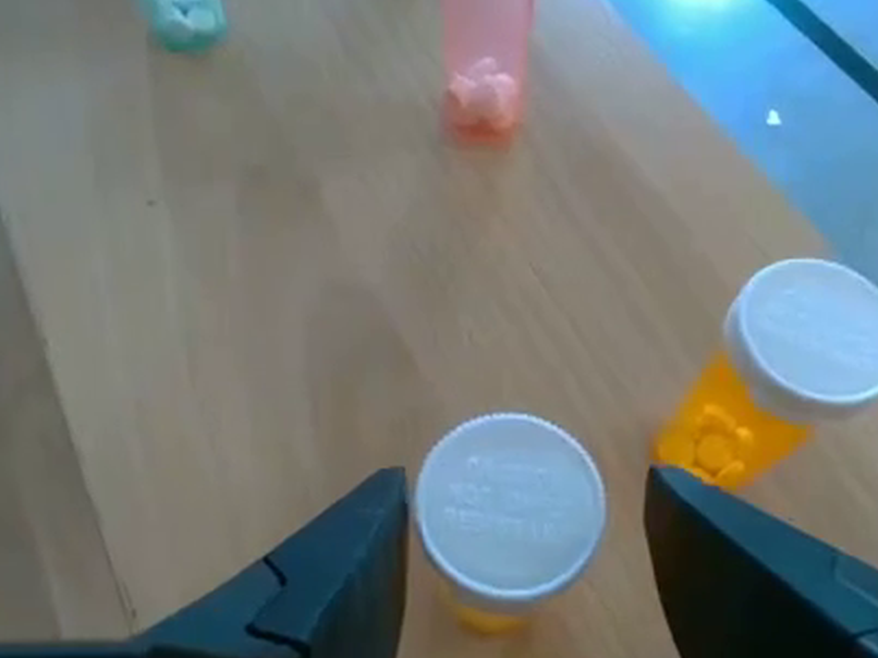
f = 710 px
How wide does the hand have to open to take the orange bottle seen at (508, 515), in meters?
0.026 m.
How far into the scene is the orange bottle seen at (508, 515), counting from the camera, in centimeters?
9.6 cm.
